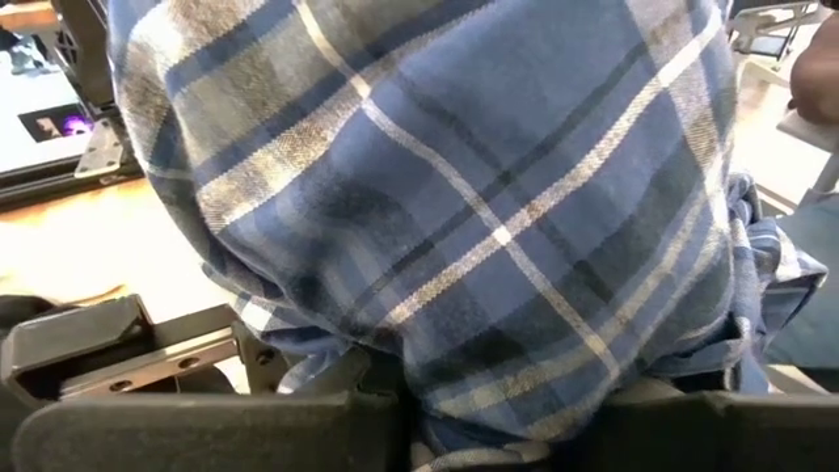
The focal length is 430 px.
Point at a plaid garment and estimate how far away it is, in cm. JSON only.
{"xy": [433, 407], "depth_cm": 6.6}
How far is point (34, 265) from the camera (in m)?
0.429
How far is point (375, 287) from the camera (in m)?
0.067
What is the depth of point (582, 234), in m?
0.060
